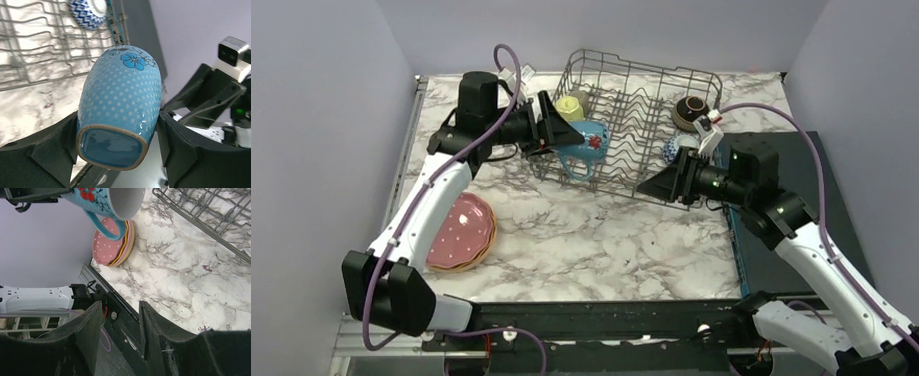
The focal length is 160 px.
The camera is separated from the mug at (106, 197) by 0.158 meters.
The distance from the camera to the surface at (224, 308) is 0.317 meters.
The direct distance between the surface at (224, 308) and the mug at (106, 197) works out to 0.306 meters.
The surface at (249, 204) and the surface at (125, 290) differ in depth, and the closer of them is the surface at (249, 204).
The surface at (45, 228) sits 0.663 meters from the camera.
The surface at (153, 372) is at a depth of 0.084 meters.
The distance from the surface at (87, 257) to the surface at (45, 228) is 0.232 meters.
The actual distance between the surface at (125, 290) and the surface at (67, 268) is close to 0.393 meters.
